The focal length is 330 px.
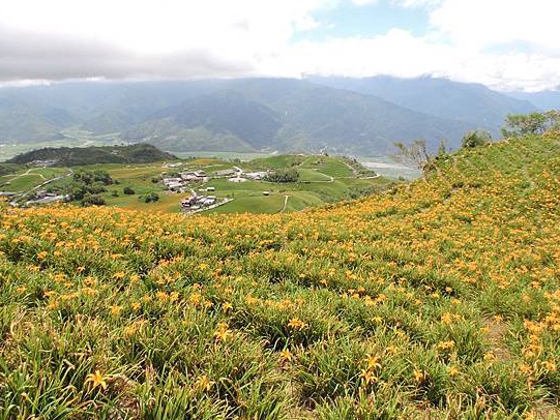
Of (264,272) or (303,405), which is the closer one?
(303,405)

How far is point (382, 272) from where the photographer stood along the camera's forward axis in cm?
922

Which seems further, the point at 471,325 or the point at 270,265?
the point at 270,265

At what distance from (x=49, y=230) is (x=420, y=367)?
8537mm

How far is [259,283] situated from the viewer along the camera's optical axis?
7342 millimetres

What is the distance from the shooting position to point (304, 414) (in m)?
4.03

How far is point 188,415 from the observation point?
132 inches

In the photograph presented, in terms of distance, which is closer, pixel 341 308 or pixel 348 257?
pixel 341 308

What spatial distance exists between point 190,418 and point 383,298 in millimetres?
4851

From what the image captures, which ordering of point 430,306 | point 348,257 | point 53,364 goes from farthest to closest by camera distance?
point 348,257 → point 430,306 → point 53,364

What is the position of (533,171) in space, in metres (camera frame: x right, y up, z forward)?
(19.02, 2.88, 24.89)

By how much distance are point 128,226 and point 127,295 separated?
15.2ft

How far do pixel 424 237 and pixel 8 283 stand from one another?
45.9 ft

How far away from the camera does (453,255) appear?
12.1 metres

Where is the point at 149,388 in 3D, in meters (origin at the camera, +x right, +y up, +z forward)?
(-1.38, -1.89, 3.37)

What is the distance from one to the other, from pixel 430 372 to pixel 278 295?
3.18 metres

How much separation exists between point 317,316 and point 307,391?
4.64ft

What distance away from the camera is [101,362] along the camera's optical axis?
3614mm

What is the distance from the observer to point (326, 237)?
12298mm

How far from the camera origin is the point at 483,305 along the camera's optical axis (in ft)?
26.7

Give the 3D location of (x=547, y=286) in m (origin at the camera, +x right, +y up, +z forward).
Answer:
(7.75, -2.22, 9.59)

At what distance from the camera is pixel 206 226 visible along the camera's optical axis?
36.3ft

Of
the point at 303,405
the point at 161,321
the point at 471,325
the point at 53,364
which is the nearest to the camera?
the point at 53,364
